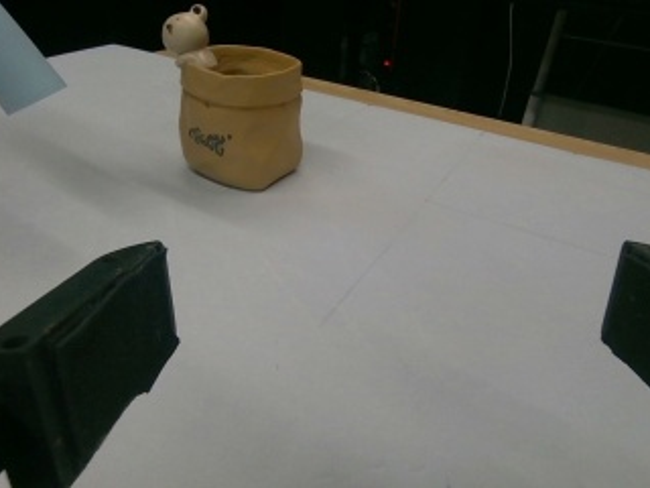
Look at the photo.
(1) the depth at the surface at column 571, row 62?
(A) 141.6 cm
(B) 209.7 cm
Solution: (A) 141.6 cm
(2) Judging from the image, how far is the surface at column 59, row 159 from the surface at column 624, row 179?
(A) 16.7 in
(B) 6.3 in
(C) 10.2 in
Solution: (A) 16.7 in
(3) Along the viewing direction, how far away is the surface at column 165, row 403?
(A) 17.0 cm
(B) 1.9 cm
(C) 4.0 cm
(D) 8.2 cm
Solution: (A) 17.0 cm
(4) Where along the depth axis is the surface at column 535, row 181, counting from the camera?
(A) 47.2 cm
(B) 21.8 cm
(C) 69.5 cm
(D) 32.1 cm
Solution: (D) 32.1 cm
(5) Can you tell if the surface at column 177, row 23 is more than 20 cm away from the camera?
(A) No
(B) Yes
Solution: (B) Yes
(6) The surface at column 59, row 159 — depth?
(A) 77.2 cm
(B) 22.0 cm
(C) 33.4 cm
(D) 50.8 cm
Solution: (C) 33.4 cm
